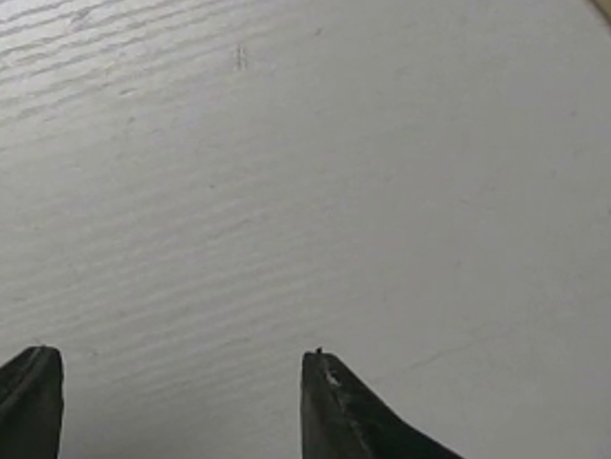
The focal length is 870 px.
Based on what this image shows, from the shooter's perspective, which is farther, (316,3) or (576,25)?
(576,25)

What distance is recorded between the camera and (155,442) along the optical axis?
25.7 centimetres

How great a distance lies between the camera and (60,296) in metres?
0.25

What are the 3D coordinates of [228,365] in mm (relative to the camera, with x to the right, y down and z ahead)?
(-24, 42, 264)

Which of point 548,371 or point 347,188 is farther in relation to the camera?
point 548,371

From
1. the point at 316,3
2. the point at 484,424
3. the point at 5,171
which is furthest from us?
the point at 484,424

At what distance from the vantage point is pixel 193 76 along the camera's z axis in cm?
25.9

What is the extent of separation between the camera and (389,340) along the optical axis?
0.28 metres

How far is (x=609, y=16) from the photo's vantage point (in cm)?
30.3

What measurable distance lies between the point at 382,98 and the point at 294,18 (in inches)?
1.47

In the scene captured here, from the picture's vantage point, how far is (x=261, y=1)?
26.6 cm

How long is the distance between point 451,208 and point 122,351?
11.5cm

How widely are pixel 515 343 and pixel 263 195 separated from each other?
0.10 m

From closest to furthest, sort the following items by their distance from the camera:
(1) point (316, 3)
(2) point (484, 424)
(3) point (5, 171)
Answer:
(3) point (5, 171) → (1) point (316, 3) → (2) point (484, 424)

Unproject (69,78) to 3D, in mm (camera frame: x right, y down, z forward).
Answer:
(-68, -44, 247)

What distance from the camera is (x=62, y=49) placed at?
0.807 ft

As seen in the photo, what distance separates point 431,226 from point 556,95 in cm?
6.2

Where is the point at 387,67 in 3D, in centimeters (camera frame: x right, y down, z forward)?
(2.5, -5.1, 27.9)

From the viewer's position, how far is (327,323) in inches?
10.80

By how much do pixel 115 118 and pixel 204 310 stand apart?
0.06 metres

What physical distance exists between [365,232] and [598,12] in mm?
111

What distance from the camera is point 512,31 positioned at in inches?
11.57
